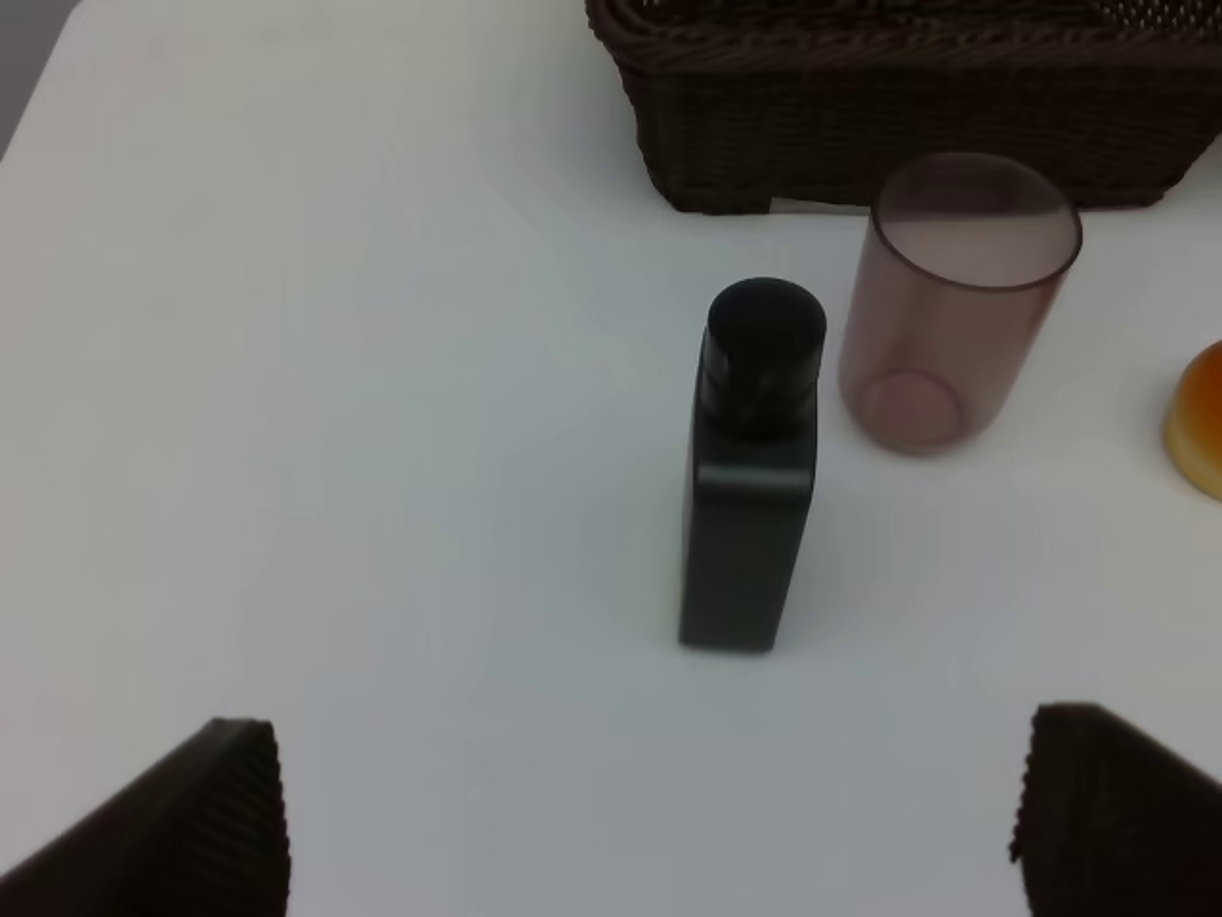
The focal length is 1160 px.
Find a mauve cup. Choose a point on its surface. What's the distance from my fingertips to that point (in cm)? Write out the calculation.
Where the fingertips would meet: pixel (651, 746), depth ≈ 12.4 cm
Mauve cup: pixel (974, 239), depth ≈ 39.9 cm
Ahead = object depth − fingertip depth = 39.9 − 12.4 = 27.5 cm
Right of the fingertips ≈ 11.8 cm
Down from the fingertips ≈ -10.7 cm
Distance = √(ahead² + right² + down²) = √(27.5² + 11.8² + (-10.7)²) = 31.8 cm
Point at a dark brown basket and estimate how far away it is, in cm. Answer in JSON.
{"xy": [766, 100], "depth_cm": 44.5}
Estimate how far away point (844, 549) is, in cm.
41.0
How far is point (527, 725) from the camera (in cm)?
36.8
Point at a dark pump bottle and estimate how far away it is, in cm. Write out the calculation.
Location: (757, 381)
Opposite edges: (690, 460), (814, 470)
Apparent size = √((814 − 690)² + (470 − 460)²) = 124 px
Real size ≈ 3.4 cm
Distance from the camera = focal length × real size ÷ apparent size = 1160 × 3.4 ÷ 124 = 31.8 cm
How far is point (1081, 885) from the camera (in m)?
0.109
